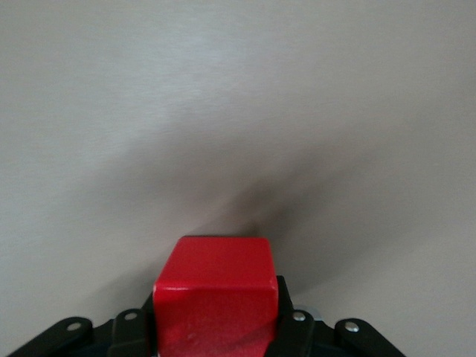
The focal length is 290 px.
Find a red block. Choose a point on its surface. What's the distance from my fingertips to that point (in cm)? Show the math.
Where the fingertips would meet: pixel (222, 290), depth ≈ 16.4 cm
Red block: pixel (216, 288), depth ≈ 10.9 cm
Ahead = object depth − fingertip depth = 10.9 − 16.4 = -5.5 cm
Right of the fingertips ≈ 0.1 cm
Down from the fingertips ≈ -2.2 cm
Distance = √(ahead² + right² + down²) = √((-5.5)² + 0.1² + (-2.2)²) = 5.9 cm
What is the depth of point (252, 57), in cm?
13.6
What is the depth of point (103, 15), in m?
0.127
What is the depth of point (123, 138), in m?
0.139
